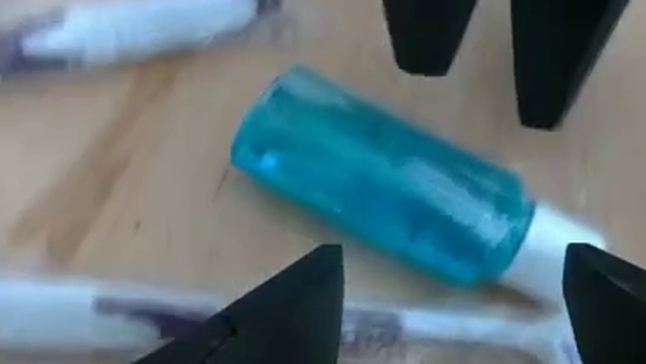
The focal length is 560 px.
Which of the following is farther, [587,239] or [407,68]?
[587,239]

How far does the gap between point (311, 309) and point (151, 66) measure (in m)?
0.101

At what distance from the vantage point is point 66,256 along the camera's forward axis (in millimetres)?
125

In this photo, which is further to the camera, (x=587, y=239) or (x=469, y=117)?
(x=469, y=117)

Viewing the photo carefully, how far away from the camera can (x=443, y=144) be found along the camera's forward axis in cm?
13.8

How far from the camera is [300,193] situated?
0.135 m

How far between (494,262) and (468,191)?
1.8 cm

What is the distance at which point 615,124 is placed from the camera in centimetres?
18.1

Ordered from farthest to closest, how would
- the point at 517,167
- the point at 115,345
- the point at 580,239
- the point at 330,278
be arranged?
the point at 517,167 → the point at 580,239 → the point at 115,345 → the point at 330,278

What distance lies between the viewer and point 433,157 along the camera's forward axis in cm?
13.4

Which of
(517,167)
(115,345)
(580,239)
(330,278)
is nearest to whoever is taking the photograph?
(330,278)

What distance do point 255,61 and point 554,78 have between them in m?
0.086

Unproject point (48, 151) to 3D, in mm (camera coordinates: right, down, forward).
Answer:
(-63, -7, 138)

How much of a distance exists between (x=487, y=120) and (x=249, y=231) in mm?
83

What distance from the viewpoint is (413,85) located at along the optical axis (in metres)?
0.173

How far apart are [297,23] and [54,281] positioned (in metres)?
0.103

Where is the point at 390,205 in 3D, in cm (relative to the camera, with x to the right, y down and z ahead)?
(1.6, 0.5, 13.0)

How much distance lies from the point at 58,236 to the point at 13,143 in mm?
27

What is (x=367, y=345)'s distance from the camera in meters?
0.122

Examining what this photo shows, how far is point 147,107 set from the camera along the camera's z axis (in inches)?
5.91

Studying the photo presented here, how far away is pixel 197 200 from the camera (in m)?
0.138

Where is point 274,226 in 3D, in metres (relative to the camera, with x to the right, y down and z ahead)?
(-0.011, 0.010, 0.137)
